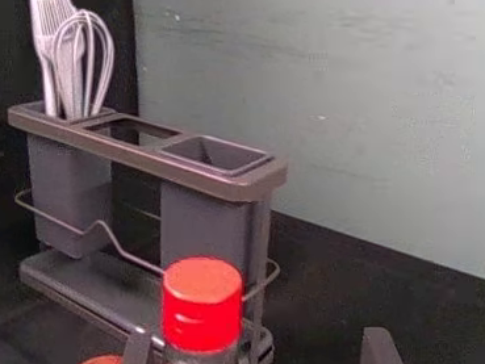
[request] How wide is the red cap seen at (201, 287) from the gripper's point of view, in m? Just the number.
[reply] 0.027
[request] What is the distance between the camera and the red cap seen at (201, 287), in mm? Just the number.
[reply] 182
